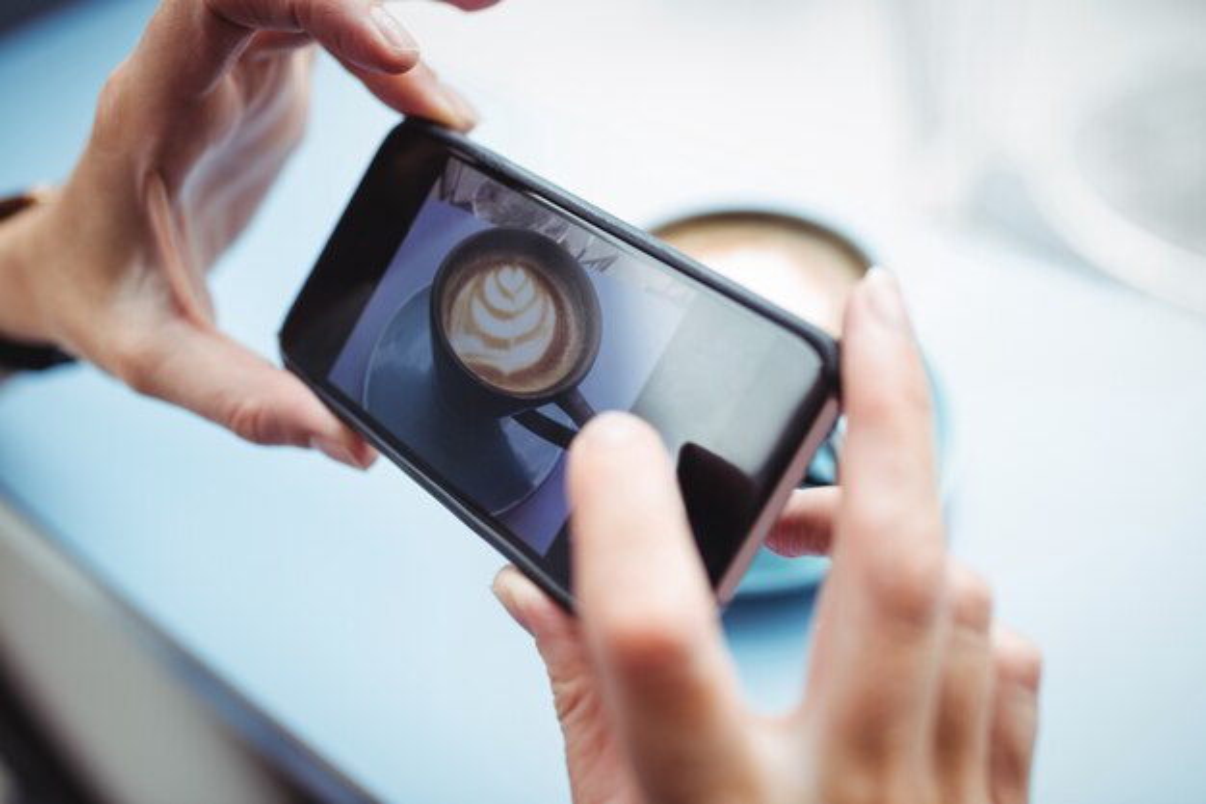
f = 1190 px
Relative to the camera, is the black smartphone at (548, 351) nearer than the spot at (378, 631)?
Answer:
yes
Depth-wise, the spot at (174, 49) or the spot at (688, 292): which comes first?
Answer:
the spot at (688, 292)
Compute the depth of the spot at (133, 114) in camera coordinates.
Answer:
358 millimetres
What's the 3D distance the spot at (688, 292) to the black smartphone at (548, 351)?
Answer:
37 millimetres
